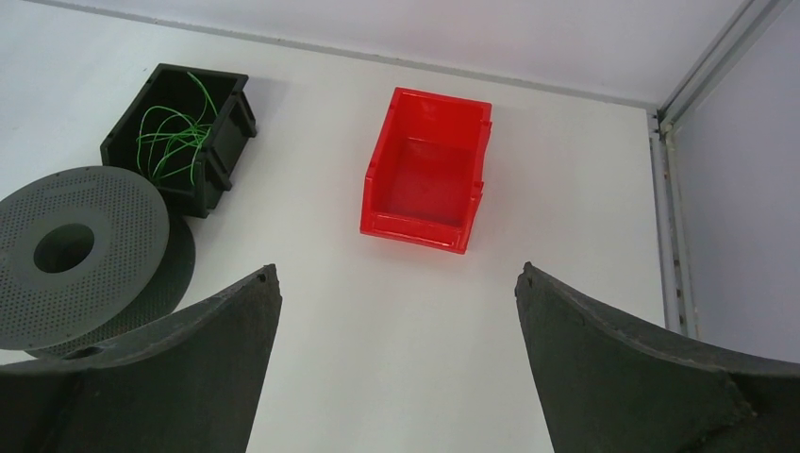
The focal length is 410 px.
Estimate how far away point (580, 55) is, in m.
0.587
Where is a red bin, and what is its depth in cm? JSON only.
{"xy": [424, 181], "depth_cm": 51.8}
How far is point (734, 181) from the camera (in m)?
0.467
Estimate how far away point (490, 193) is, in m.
0.518
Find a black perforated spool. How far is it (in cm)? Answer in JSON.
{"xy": [84, 221], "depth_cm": 41.2}
